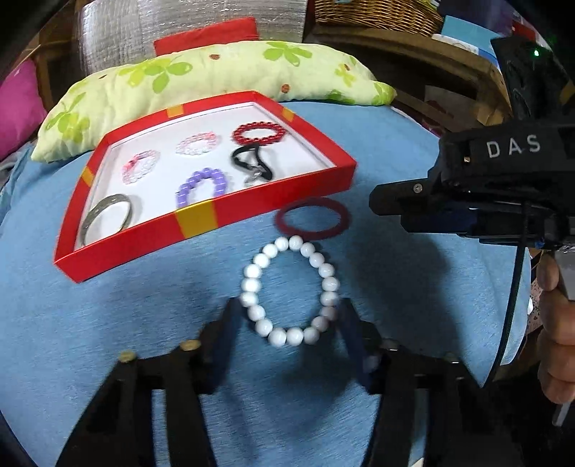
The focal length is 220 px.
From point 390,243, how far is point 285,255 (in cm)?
8.3

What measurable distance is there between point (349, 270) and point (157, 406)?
5.92 inches

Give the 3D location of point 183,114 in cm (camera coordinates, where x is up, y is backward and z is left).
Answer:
(21.2, -27.9, 16.6)

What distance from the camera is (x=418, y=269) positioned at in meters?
0.15

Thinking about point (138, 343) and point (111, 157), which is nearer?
point (138, 343)

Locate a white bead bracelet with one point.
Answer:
[291,289]

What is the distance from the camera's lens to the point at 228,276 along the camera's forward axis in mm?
135

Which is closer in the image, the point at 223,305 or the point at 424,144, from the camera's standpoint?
the point at 223,305

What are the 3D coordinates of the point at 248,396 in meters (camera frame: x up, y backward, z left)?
(-0.079, -0.096, 0.020)

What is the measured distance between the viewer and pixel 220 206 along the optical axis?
0.14 metres

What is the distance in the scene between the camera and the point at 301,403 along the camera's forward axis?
0.313 feet

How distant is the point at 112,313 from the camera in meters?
0.11

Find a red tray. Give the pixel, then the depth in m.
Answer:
(201, 217), 0.140 m

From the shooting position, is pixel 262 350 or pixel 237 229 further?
pixel 237 229

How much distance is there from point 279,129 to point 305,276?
19.9 centimetres

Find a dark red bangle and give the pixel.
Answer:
(311, 218)

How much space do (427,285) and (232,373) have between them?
0.478 ft

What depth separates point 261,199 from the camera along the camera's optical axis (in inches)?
6.06

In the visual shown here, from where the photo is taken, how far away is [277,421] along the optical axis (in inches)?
3.50

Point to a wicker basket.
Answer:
(373, 14)

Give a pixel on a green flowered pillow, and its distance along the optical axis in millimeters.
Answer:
[215, 72], 268 millimeters

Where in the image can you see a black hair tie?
(251,161)

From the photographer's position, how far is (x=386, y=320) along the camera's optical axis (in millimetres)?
124
